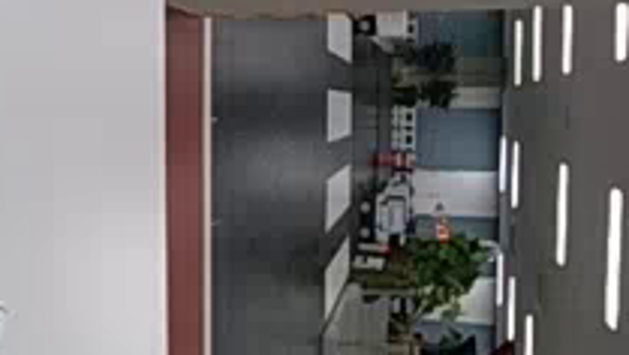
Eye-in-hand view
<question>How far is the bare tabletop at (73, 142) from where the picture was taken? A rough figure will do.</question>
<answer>42cm.</answer>
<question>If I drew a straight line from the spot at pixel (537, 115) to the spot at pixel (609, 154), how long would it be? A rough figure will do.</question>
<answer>My estimate is 189cm.</answer>
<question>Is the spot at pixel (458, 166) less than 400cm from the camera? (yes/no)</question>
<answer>No</answer>
